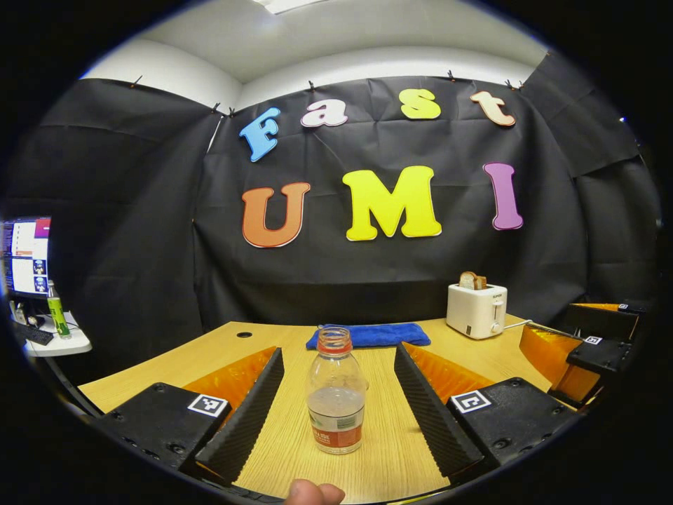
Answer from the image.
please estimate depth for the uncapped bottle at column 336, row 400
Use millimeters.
About 162 mm.
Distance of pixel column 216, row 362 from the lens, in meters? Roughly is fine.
Maybe 0.44 m.
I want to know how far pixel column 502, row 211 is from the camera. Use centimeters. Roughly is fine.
I'd say 66 cm.
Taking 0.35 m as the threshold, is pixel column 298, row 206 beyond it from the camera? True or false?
True.
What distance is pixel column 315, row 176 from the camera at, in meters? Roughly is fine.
Pixel column 315, row 176 sits about 0.80 m away.
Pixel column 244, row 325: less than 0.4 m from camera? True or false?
False.
